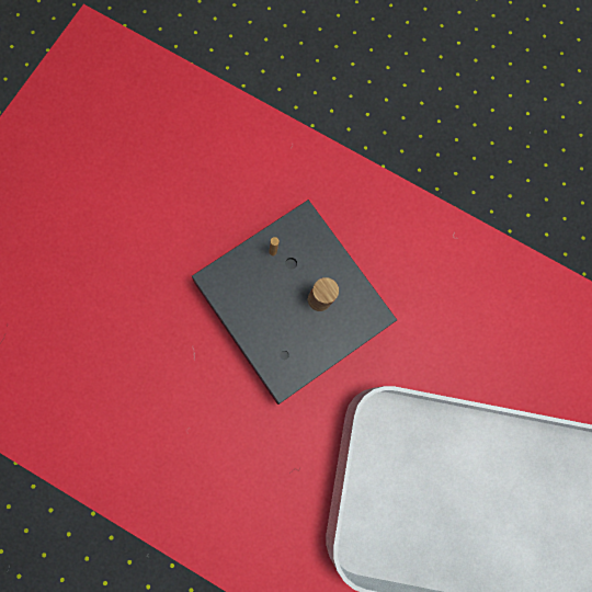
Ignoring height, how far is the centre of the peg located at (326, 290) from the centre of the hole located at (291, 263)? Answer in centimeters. 3
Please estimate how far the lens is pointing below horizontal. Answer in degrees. 78
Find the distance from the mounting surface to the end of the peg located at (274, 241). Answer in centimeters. 3
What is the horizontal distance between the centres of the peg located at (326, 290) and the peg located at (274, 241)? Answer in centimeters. 5
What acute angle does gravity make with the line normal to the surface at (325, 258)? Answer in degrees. 0
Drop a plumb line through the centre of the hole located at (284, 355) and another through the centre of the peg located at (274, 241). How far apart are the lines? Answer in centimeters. 7
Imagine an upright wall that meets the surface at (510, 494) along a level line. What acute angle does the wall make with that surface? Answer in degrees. 90
